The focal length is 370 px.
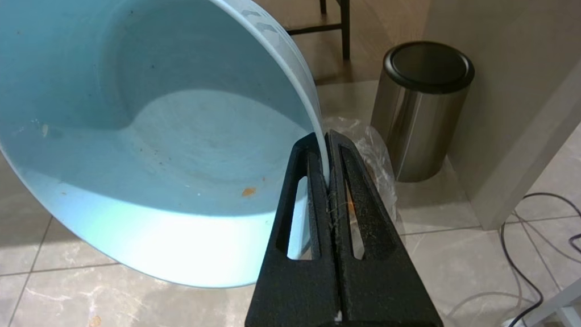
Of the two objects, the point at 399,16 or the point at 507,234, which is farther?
the point at 399,16

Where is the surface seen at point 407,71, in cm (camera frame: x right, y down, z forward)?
(26.4, -20.8, 82.0)

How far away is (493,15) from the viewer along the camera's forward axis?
755 millimetres

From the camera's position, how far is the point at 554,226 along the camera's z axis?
0.89 meters

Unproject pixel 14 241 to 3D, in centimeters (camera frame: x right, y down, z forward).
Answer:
(-70.7, 20.1, 93.3)

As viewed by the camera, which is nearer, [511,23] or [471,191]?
[511,23]

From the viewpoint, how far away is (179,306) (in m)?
0.81

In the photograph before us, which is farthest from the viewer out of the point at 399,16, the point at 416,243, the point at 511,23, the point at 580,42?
the point at 399,16

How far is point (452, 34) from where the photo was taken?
0.93 meters

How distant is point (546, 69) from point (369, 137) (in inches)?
13.03

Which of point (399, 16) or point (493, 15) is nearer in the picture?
point (493, 15)

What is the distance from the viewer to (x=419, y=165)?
0.94 meters

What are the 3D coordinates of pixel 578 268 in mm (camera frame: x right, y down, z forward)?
(657, 239, 819)

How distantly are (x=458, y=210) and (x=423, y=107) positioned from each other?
12.08 inches

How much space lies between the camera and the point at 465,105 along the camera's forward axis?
902 mm

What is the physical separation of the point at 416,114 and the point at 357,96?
1.532 ft

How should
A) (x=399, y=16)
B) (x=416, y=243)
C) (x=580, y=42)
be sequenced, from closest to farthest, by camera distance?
1. (x=580, y=42)
2. (x=416, y=243)
3. (x=399, y=16)

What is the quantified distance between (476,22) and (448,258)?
549 mm

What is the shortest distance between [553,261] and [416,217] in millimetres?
316

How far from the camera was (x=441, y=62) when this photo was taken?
83.6cm

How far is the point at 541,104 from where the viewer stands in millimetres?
654

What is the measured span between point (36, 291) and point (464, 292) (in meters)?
0.97

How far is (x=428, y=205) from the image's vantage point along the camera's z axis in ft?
3.10
